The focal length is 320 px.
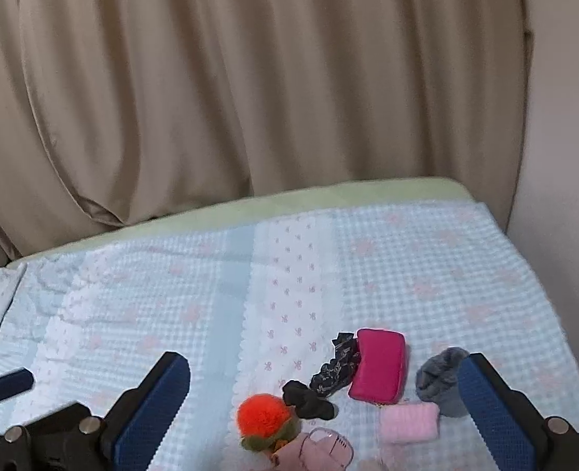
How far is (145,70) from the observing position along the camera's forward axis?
67.6 centimetres

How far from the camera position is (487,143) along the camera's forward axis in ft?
2.232

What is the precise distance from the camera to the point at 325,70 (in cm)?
68.4

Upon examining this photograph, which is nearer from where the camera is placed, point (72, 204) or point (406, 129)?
point (406, 129)

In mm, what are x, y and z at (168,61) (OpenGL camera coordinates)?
(-307, 434, -667)

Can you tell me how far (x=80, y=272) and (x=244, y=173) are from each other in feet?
1.891

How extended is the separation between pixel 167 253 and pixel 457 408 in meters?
0.686

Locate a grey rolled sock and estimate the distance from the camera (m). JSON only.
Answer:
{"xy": [440, 377], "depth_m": 0.323}

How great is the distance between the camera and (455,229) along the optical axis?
1.944ft

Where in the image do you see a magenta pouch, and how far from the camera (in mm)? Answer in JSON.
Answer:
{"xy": [378, 371], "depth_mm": 362}

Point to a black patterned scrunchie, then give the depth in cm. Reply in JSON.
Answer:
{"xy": [338, 368], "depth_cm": 39.4}

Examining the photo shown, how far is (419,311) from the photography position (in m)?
0.469

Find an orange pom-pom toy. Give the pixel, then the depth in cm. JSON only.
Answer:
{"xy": [265, 416], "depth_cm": 35.2}

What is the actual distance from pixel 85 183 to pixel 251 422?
0.829 metres

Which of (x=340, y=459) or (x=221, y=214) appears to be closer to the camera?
(x=340, y=459)

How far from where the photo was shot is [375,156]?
83.8 cm

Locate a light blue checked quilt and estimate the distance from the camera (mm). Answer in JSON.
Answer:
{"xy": [425, 270], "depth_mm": 531}

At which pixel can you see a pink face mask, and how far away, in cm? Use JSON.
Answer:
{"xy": [316, 455], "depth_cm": 31.7}

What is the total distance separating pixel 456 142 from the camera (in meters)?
0.734

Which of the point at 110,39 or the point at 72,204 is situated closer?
the point at 110,39

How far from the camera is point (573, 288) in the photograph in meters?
0.469

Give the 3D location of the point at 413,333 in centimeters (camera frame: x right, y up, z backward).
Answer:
(18.7, -14.6, -44.1)

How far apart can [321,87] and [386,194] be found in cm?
30.8
